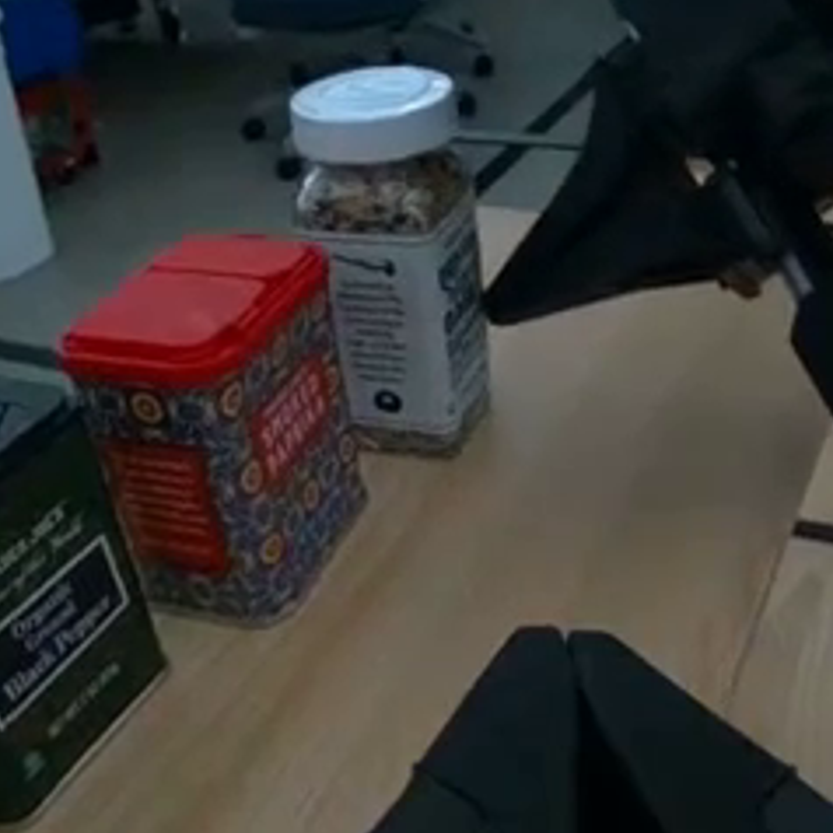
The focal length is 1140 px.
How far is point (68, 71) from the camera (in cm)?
302.3
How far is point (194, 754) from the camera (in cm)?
26.1
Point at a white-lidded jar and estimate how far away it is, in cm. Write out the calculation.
Position in the image: (386, 194)
Edges: (371, 67), (408, 451)
Span in the image = sqrt((408 - 371)**2 + (451 - 67)**2) = 386 px
True span ~ 11.2 cm
Distance from the camera = focal length * true span / span in the image = 1140 * 11.2 / 386 = 33.1 cm
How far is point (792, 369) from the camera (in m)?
0.372
